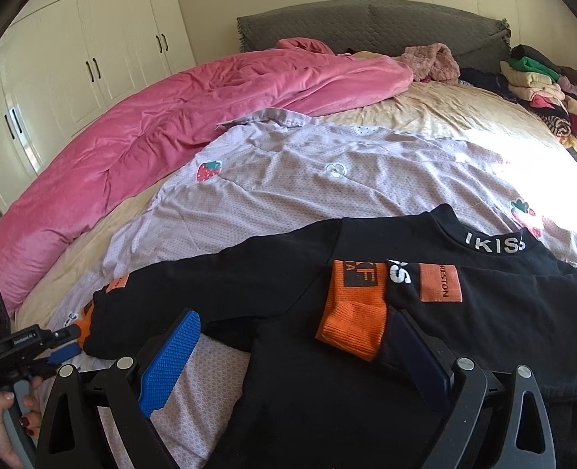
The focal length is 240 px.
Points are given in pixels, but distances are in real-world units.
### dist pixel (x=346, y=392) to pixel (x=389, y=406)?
Approx. 3.5 centimeters

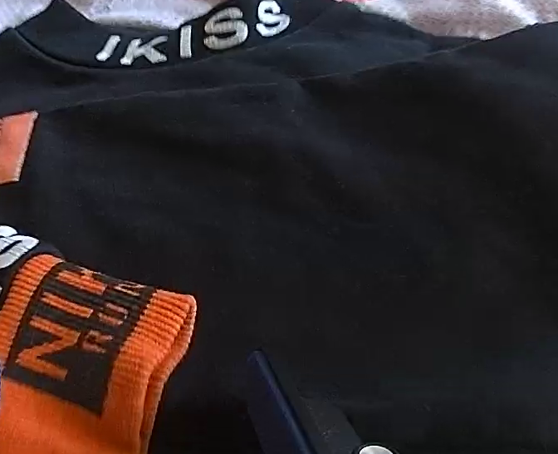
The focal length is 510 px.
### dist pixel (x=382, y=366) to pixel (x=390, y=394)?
Approx. 0.9 centimeters

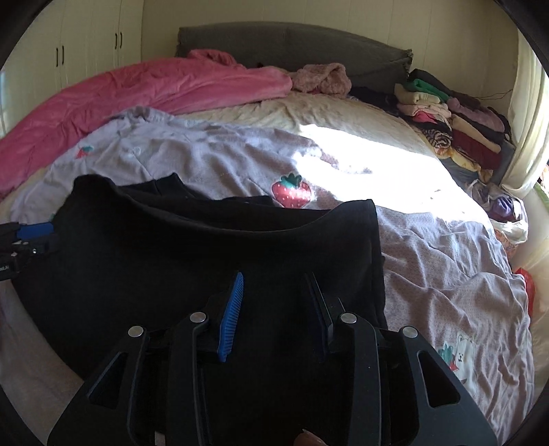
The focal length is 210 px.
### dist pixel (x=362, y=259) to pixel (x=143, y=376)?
Approx. 16.6 centimeters

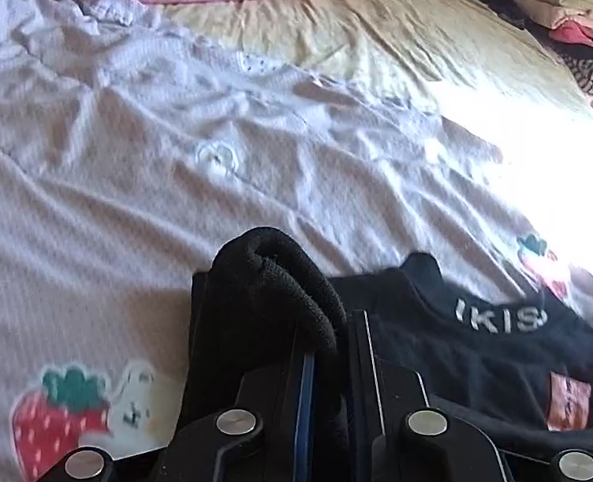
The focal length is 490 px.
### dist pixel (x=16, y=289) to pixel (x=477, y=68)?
Approx. 86.1 centimeters

